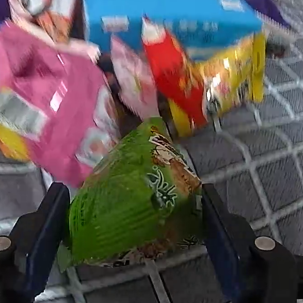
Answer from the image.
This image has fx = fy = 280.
Compute the depth of the green snack packet at x=136, y=207 in camera coordinates.
[1] 40 cm
[2] 18 cm
[3] 4 cm
[4] 8 cm
[4]
What's the minimum gripper opening that fits around the green snack packet at x=136, y=207?
[1] 2 cm
[2] 5 cm
[3] 1 cm
[2]
